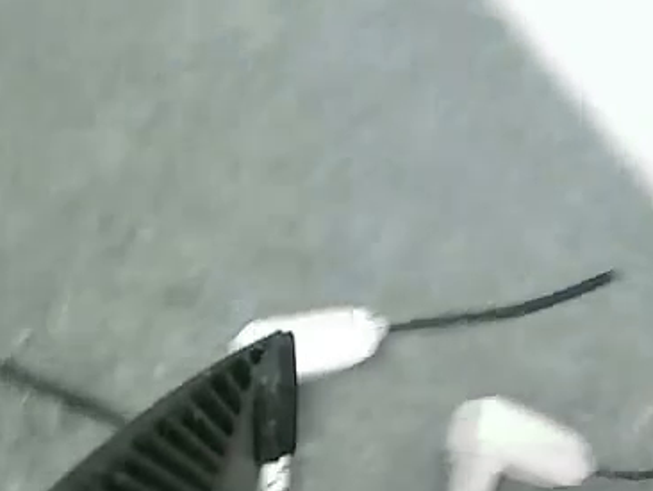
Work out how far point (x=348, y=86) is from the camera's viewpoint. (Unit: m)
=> 0.351 metres
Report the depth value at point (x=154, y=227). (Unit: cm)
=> 31.5 centimetres
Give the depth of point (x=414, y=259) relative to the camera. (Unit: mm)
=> 340 millimetres
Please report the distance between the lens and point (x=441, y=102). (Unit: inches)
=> 14.2 inches
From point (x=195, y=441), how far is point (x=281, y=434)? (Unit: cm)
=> 2.1 centimetres
